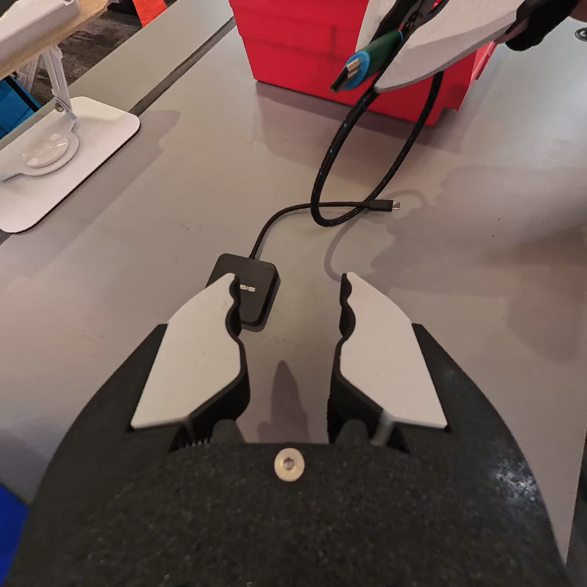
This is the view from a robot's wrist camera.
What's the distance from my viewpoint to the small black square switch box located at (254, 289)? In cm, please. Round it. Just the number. 22
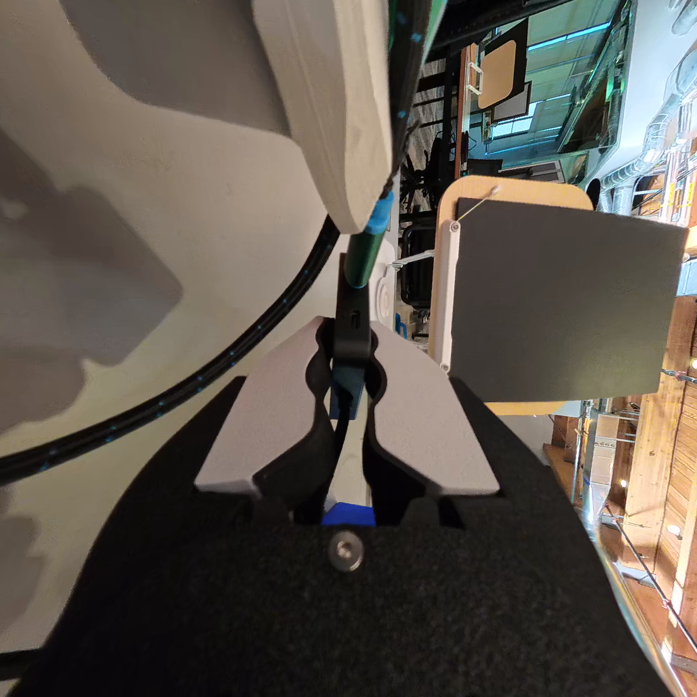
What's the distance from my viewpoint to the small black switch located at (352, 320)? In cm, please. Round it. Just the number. 11
